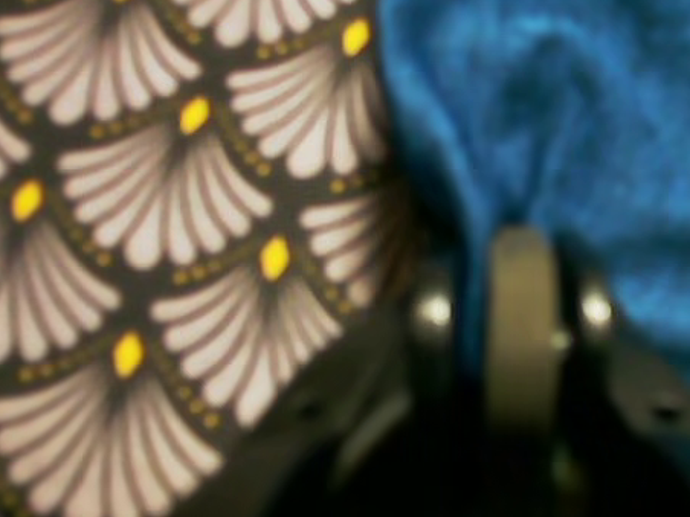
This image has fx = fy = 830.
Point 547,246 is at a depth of 4.1 in.
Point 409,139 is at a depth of 4.6 in.
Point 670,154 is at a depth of 4.6 in.
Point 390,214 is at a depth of 5.1 in.
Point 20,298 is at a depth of 5.2 in.
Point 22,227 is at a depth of 5.4 in.
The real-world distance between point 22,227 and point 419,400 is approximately 3.0 in.
